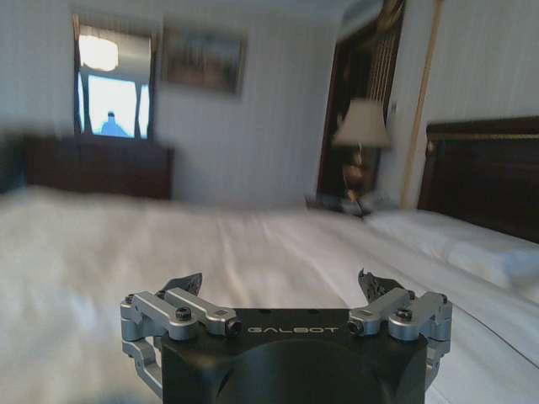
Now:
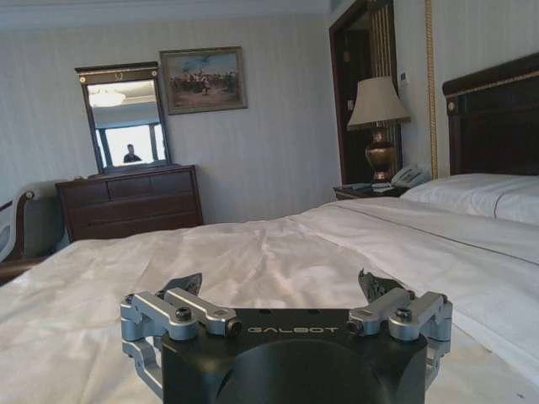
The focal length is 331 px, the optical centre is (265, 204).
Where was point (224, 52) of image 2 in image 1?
[229, 38]
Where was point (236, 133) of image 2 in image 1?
[223, 121]
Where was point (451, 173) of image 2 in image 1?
[417, 208]
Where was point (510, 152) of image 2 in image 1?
[472, 202]
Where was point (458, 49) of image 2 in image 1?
[449, 95]
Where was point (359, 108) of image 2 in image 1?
[347, 125]
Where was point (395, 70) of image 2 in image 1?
[388, 99]
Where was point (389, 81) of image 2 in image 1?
[380, 107]
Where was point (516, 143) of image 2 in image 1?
[479, 195]
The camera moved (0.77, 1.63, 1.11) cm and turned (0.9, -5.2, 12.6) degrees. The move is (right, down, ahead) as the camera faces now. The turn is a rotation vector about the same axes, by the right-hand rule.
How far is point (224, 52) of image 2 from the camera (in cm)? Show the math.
Match in image 1: (229, 38)
Lens distortion: small
Without the rotation = (229, 38) rotated by (-0.9, 5.2, -12.6) degrees = (225, 54)
Parallax in y = 54 − 52 = 2 px, too small to triangulate
Estimated depth ≈ 336.2 cm
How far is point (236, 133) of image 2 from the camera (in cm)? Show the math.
Match in image 1: (223, 121)
Lens distortion: small
Without the rotation = (223, 121) rotated by (-0.9, 5.2, -12.6) degrees = (237, 135)
Parallax in y = 135 − 133 = 2 px, too small to triangulate
Estimated depth ≈ 350.2 cm
